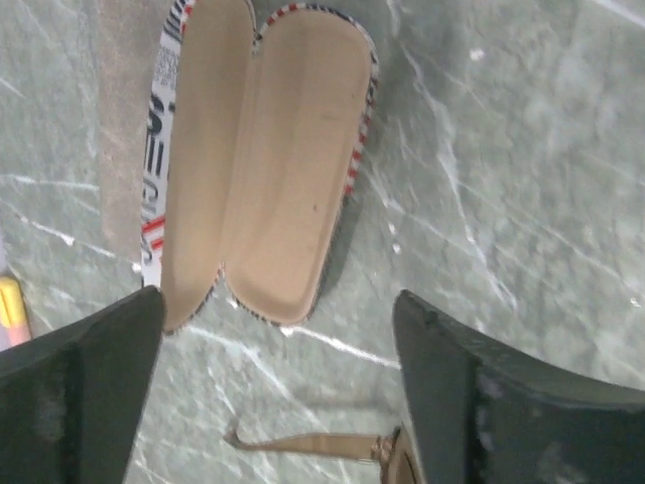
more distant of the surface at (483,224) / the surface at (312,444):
surface at (312,444)
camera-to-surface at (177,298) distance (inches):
9
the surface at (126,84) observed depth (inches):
8
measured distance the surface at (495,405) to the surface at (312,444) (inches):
10
